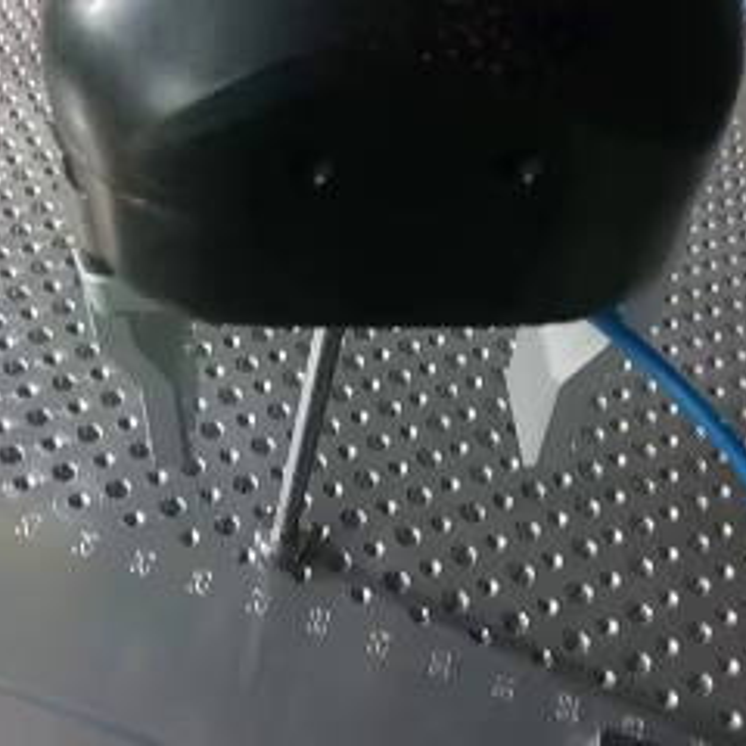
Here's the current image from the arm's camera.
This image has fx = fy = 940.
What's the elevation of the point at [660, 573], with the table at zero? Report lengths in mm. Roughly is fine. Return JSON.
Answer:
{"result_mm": 0}
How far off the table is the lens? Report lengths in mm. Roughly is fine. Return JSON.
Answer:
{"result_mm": 255}
